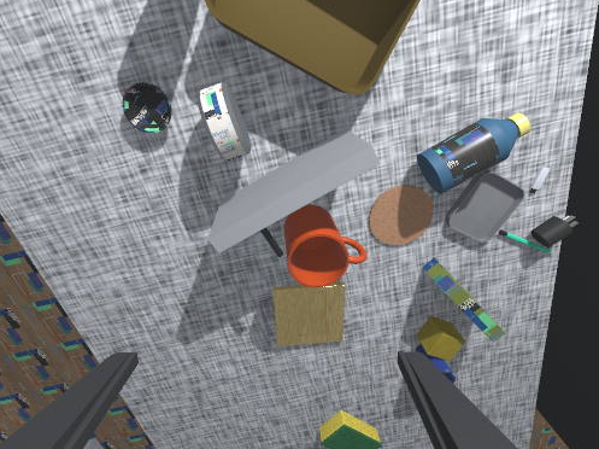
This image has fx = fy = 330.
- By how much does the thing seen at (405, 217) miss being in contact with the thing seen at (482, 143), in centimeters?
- 1.4 cm
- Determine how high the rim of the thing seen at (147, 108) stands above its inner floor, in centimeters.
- 1.4 cm
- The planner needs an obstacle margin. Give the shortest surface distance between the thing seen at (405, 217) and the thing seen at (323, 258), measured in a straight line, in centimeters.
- 3.9 cm
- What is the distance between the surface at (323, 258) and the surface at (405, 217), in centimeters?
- 14.3 cm
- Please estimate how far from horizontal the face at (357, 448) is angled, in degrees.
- 0°
